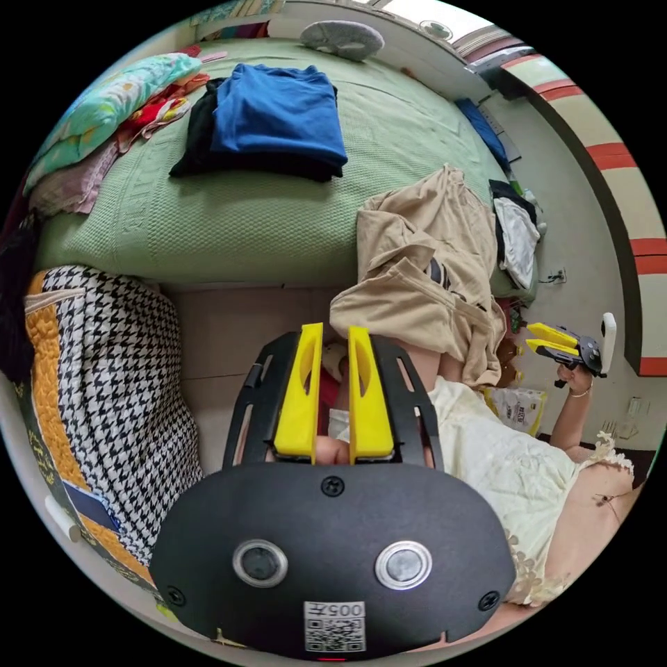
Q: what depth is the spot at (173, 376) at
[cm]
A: 45.6 cm.
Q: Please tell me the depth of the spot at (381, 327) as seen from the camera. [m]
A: Somewhere near 0.301 m.
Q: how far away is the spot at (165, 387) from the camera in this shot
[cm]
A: The depth is 38.2 cm.
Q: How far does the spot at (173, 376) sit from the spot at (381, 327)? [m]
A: 0.594 m
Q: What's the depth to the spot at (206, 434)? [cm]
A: Somewhere near 61.6 cm.
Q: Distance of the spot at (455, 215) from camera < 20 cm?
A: no
